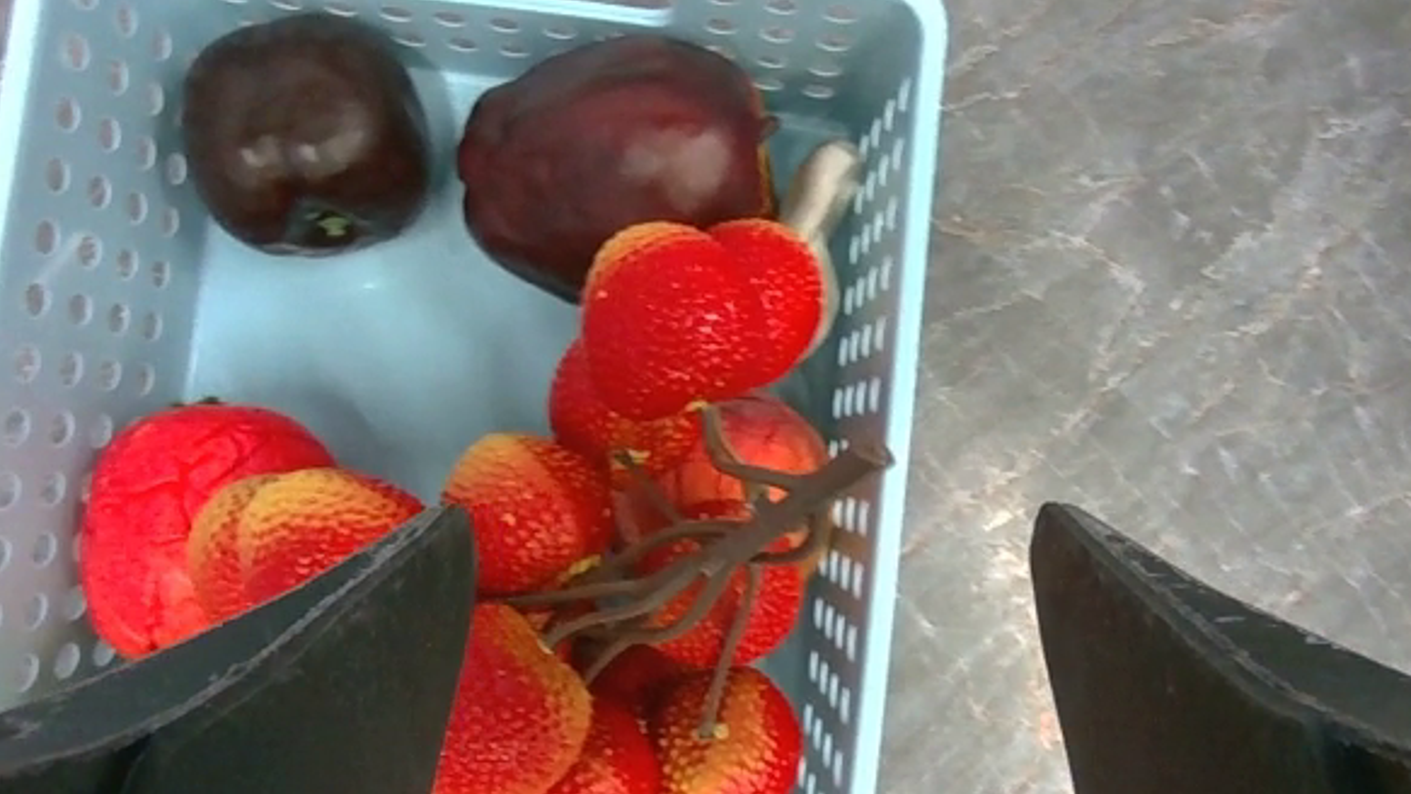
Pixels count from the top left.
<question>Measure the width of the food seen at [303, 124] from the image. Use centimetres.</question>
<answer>About 5.9 centimetres, judging by the image.</answer>
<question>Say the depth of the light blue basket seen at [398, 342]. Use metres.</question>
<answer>0.310 metres or so.</answer>
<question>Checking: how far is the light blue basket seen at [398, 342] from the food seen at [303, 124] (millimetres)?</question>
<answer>I get 73 millimetres.</answer>
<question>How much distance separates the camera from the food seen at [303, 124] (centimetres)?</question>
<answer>About 25.9 centimetres from the camera.</answer>
